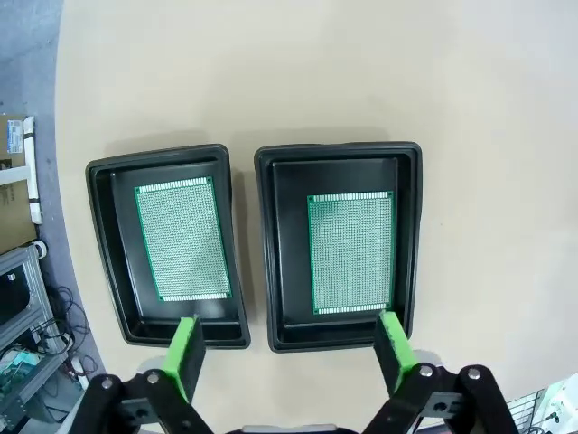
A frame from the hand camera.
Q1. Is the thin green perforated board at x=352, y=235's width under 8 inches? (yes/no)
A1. Yes

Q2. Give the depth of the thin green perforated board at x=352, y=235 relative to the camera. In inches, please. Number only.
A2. 11.8

